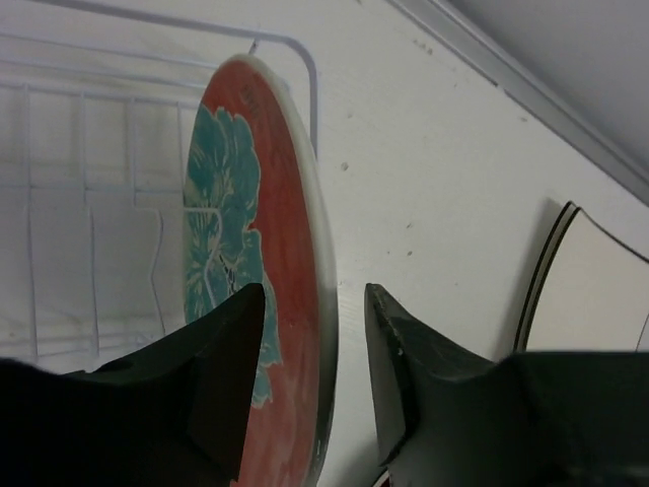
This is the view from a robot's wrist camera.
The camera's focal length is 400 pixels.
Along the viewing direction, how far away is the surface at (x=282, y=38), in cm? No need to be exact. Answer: It's about 32 cm away.
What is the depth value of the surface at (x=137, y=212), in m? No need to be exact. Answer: Roughly 0.29 m.
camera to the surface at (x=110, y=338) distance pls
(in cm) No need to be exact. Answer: Somewhere near 28 cm.
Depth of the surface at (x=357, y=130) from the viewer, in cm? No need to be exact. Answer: Estimated at 36 cm.
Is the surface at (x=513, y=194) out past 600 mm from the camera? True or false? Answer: False
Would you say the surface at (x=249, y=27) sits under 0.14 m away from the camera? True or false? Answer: False
